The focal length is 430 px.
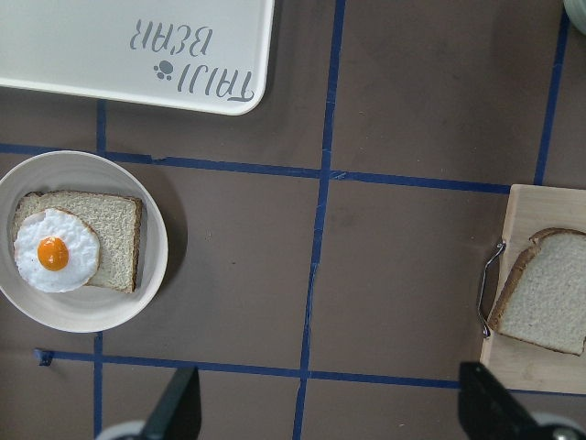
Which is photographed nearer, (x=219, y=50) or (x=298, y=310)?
(x=219, y=50)

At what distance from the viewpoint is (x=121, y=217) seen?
45.5 cm

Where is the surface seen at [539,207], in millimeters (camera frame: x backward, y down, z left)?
(-464, -14, -267)

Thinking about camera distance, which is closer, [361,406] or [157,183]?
[157,183]

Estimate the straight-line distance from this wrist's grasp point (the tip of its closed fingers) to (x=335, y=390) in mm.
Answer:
386

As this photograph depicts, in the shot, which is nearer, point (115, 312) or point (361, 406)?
point (115, 312)

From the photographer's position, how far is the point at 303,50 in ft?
1.470

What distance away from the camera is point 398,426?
52.3 centimetres

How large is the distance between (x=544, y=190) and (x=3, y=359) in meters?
0.652

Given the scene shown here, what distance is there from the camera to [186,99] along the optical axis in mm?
454

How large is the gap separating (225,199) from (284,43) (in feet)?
0.581

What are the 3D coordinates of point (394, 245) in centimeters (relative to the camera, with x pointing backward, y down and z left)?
(-48.5, 2.9, -11.3)

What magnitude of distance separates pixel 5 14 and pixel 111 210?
230mm

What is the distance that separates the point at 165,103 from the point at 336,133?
0.185m

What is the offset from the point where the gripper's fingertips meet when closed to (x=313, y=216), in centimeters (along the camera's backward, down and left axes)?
(-31.8, -6.1, -0.9)

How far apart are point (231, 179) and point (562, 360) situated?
438mm

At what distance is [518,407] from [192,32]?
1.453 ft

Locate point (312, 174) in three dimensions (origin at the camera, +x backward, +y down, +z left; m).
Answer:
(-0.471, -0.050, -0.020)

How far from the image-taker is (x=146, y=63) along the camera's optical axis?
448 mm

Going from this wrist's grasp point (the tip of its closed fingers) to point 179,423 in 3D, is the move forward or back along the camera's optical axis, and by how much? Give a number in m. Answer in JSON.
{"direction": "back", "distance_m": 0.038}

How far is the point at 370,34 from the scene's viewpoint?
44.6cm

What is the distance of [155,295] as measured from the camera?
49.2 cm

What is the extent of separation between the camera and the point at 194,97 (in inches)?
17.89

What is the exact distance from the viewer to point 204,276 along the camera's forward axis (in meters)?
0.489

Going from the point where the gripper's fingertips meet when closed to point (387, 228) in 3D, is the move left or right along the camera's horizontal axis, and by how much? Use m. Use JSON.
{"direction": "right", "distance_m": 0.093}
